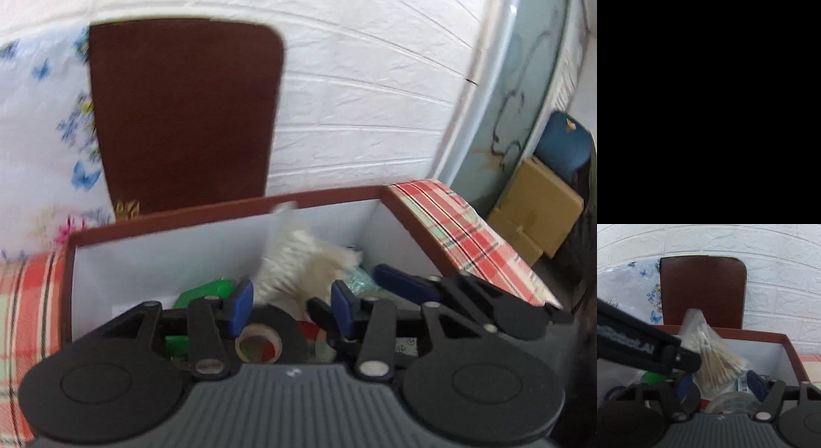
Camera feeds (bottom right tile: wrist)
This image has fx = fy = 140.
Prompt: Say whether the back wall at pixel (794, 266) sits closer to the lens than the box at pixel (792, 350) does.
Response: No.

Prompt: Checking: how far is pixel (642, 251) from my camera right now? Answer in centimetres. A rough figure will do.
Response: ~32 centimetres.

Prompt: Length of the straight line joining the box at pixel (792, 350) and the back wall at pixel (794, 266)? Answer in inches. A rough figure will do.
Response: ~10 inches.

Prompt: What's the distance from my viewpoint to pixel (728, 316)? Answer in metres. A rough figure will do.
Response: ~0.34 metres.

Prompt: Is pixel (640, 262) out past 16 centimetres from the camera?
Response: Yes.

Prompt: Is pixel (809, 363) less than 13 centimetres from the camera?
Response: No.

